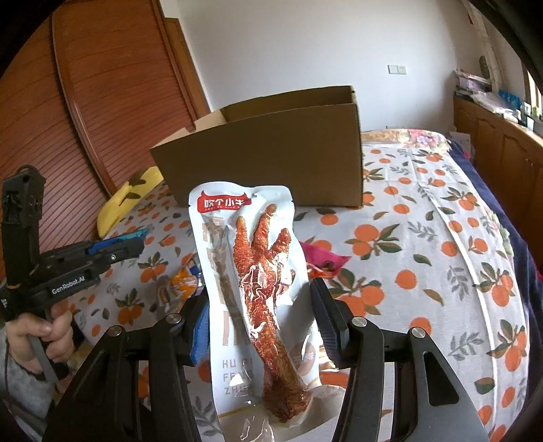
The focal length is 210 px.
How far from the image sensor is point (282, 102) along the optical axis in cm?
38.3

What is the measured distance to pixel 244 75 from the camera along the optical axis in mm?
1716

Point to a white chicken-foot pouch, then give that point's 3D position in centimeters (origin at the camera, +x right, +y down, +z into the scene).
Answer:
(258,299), at (-0.4, 3.6, 9.6)

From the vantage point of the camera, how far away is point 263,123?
20.1 cm

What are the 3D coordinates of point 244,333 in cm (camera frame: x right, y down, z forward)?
(-1.0, 5.2, 9.0)

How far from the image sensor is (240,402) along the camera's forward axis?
0.072 m

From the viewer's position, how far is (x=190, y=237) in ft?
0.921

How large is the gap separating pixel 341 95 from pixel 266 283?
0.387m

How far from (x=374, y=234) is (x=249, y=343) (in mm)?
171

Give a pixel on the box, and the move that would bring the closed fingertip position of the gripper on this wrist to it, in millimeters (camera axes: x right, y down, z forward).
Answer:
[265, 160], offset (-3, -111, 105)

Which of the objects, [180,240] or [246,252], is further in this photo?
[180,240]

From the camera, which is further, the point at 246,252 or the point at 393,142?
the point at 393,142

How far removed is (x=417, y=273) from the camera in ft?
0.483

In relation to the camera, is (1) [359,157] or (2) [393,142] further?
(2) [393,142]

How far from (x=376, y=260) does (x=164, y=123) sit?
3.759ft

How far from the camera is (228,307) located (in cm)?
9.6

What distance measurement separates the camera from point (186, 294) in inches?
7.50

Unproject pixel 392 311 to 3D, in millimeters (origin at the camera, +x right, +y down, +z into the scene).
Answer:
(99, 68, 132)

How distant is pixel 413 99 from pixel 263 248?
2.143 meters
